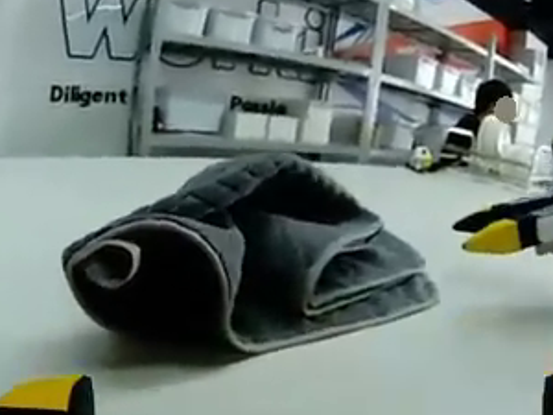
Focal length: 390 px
<question>Guess how far the spot at pixel <430, 165> is from the lens. (in meters)</question>
<answer>About 1.35 m.</answer>
<question>So which is further, the grey towel @ <253, 259> or the spot at pixel <424, 80>?</question>
<answer>The spot at pixel <424, 80>.</answer>
<question>Which one's further back, the spot at pixel <343, 288> or the spot at pixel <448, 34>?</question>
<answer>The spot at pixel <448, 34>.</answer>
